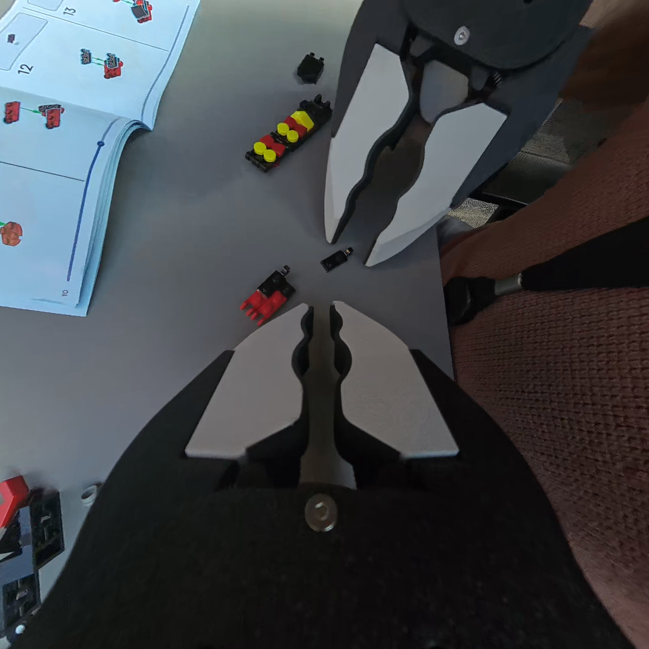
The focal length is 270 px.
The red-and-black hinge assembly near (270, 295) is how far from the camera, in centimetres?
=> 15.6cm
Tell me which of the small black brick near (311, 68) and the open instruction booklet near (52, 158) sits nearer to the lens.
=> The open instruction booklet
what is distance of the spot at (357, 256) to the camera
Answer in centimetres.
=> 18.2cm
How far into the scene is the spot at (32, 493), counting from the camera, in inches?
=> 4.6in
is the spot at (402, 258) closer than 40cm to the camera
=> Yes
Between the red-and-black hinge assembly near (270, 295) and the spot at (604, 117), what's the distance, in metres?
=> 2.281m
